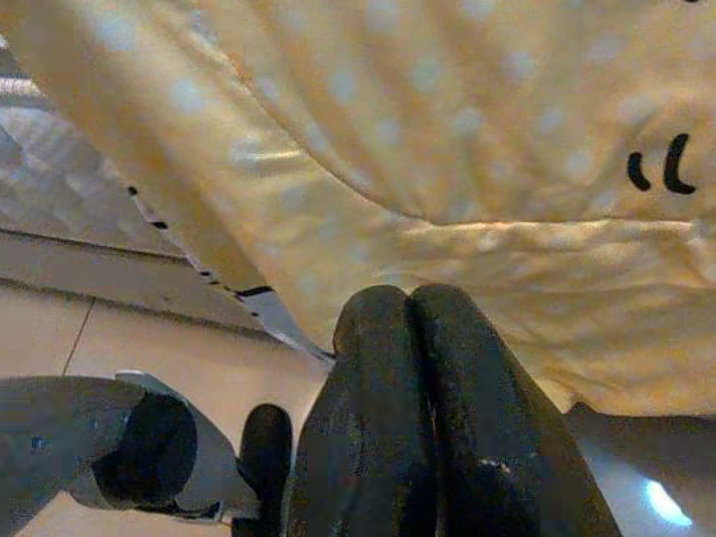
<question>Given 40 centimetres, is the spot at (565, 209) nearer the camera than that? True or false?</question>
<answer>True.</answer>
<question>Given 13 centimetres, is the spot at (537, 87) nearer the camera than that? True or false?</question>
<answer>False.</answer>
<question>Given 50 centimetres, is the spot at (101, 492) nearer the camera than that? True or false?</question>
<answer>True.</answer>
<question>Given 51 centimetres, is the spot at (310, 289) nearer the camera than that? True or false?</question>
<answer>True.</answer>
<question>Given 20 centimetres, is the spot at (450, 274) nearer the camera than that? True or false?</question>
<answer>False.</answer>
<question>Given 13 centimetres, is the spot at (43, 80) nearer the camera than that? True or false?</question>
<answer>False.</answer>
